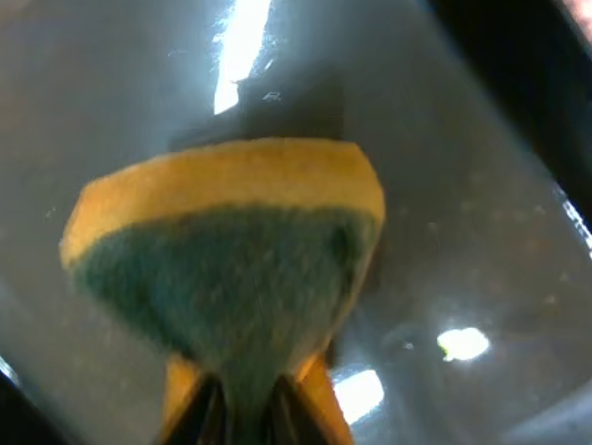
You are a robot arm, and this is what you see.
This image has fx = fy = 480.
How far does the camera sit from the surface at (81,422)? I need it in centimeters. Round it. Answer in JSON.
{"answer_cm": 15}

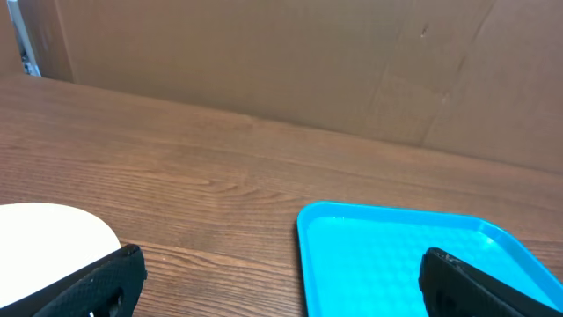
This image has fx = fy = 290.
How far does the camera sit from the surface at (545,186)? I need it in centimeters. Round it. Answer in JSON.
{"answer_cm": 58}

